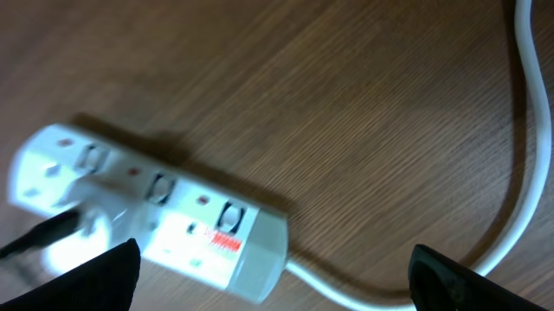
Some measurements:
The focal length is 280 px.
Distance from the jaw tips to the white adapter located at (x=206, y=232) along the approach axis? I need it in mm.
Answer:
86 mm.
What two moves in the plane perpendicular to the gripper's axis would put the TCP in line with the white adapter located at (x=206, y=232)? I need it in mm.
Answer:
49 mm left / 62 mm down.
